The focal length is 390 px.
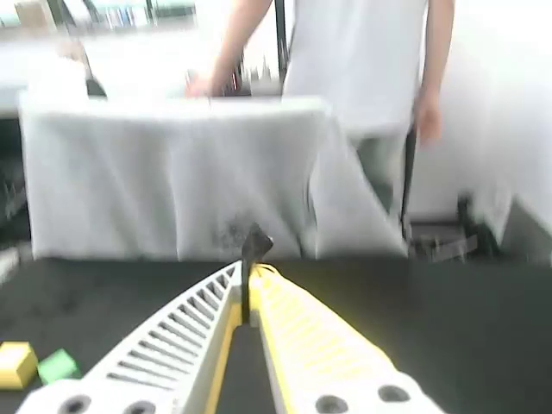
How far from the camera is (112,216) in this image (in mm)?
637

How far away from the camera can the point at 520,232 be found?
4.215ft

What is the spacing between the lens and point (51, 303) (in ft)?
1.823

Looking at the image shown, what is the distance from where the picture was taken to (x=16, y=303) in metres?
0.561

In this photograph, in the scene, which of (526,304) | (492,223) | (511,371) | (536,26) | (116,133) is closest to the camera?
(511,371)

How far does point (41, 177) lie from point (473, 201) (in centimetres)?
152.5

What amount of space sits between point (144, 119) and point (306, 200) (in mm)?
269

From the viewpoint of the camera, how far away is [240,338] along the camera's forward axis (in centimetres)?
47.4

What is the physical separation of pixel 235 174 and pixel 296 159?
9.4cm

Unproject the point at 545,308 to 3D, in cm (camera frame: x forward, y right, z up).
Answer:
(46.7, 33.2, -12.7)

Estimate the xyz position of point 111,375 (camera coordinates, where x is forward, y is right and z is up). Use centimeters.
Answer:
(8.0, -3.1, -3.5)

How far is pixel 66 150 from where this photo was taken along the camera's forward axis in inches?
23.13

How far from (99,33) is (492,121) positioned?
157.8 cm

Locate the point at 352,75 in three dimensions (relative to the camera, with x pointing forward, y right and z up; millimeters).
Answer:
(815, 178, 262)

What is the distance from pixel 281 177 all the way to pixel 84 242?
0.348 metres

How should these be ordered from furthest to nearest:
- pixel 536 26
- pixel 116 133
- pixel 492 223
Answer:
pixel 492 223, pixel 536 26, pixel 116 133

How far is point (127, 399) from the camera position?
69 millimetres

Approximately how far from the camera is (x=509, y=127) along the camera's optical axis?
1.341 meters

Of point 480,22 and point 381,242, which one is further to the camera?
point 480,22

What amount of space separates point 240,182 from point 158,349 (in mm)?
514

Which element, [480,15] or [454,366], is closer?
[454,366]

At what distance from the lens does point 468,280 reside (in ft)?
1.704

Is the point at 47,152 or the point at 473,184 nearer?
the point at 47,152
